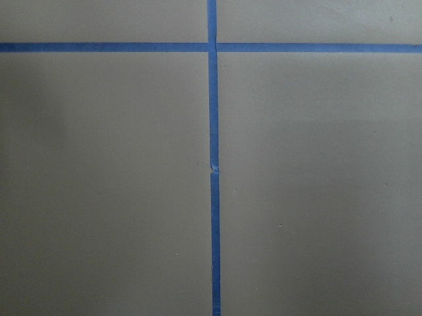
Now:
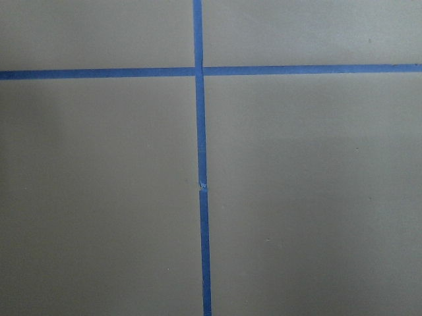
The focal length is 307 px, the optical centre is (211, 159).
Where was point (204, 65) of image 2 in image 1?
[218, 41]
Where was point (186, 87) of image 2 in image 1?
[199, 63]
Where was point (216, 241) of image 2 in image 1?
[227, 227]
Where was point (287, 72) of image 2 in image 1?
[304, 50]
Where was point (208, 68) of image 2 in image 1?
[222, 44]
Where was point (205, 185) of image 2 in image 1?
[216, 167]
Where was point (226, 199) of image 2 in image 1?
[238, 182]
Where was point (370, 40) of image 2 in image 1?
[391, 18]
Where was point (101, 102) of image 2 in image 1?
[108, 78]
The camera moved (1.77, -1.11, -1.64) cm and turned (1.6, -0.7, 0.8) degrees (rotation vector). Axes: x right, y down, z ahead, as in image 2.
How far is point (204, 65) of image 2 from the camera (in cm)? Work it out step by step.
Match in image 1: (218, 41)
Lens distortion: small
With the camera's turn undone = (218, 41) rotated by (-1.6, 0.7, -0.8) degrees = (220, 51)
Parallax in x = 220 - 204 = 16 px
Pixels from centre = 220 - 211 = 9 px
Depth = (focal length * move right - pixels from centre * move ahead) / parallax = (307 * 1.77 - 9 * (-1.64)) / 16 = (543.39 - (-14.76)) / 16 = 558.15 / 16 = 34.9 cm
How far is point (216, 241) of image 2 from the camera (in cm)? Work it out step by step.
Match in image 1: (227, 227)
Lens distortion: small
With the camera's turn undone = (227, 227) rotated by (-1.6, 0.7, -0.8) degrees = (232, 236)
Parallax in x = 232 - 216 = 16 px
Pixels from centre = 232 - 211 = 21 px
Depth = (focal length * move right - pixels from centre * move ahead) / parallax = (307 * 1.77 - 21 * (-1.64)) / 16 = (543.39 - (-34.44)) / 16 = 577.83 / 16 = 36.1 cm
